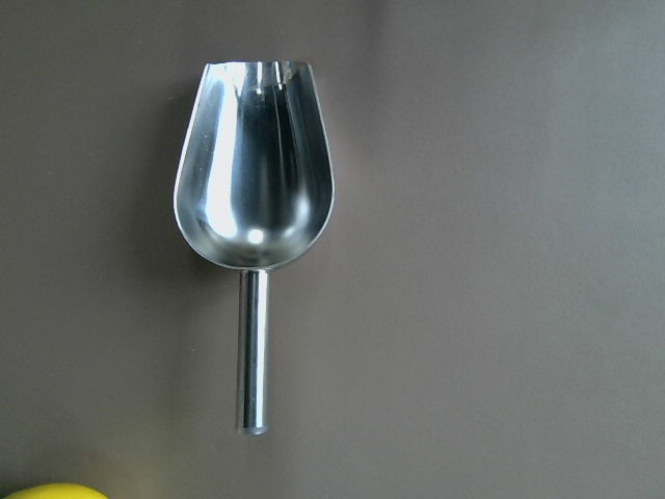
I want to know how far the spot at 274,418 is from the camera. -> The spot at 274,418 sits about 32.9 centimetres away.
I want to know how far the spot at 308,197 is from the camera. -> The spot at 308,197 sits about 29.1 centimetres away.
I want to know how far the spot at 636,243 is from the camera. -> The spot at 636,243 sits about 32.2 centimetres away.
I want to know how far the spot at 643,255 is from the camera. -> The spot at 643,255 sits about 32.2 centimetres away.
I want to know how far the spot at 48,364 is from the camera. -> The spot at 48,364 sits about 33.3 centimetres away.
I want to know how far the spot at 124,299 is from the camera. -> The spot at 124,299 sits about 33.2 centimetres away.
